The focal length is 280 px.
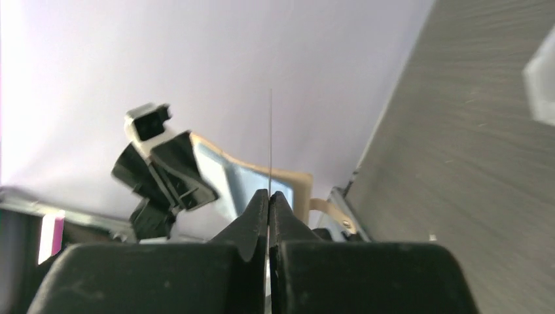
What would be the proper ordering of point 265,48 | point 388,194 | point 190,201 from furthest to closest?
point 265,48 → point 388,194 → point 190,201

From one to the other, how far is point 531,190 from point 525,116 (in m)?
0.098

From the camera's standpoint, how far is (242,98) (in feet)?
2.460

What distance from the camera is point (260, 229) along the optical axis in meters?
0.090

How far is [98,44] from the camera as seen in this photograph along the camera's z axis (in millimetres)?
672

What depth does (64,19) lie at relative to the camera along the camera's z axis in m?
0.648

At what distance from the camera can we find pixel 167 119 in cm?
40.3

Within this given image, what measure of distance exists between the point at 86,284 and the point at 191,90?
75.2 cm

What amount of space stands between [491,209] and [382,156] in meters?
0.299

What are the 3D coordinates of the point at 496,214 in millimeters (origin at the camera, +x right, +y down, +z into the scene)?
(282, 68, 355)

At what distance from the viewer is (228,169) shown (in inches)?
11.19

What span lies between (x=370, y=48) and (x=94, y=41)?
68.1cm

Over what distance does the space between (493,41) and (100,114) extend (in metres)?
0.849

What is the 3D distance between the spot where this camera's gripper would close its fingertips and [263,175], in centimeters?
10.9

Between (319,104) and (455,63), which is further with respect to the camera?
(319,104)

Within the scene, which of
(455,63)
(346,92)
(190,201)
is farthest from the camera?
(346,92)

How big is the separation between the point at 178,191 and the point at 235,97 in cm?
42.8

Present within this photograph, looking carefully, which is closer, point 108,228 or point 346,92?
point 346,92

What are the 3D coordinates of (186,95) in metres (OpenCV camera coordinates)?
(-0.226, -0.168, 0.734)

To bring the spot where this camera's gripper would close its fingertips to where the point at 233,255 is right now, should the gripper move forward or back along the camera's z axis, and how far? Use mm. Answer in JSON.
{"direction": "back", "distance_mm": 109}

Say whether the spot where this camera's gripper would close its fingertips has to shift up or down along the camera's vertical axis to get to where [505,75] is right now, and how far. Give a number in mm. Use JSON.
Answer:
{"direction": "up", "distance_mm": 139}

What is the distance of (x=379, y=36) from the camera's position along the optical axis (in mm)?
722

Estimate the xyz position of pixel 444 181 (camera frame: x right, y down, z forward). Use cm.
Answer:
(27.4, 3.4, 45.3)

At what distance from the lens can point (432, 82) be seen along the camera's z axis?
0.550 meters

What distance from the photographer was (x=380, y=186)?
625mm

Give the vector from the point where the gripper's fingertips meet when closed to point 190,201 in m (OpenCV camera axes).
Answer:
(-0.108, 0.037, 0.229)

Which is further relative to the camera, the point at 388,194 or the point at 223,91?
the point at 223,91
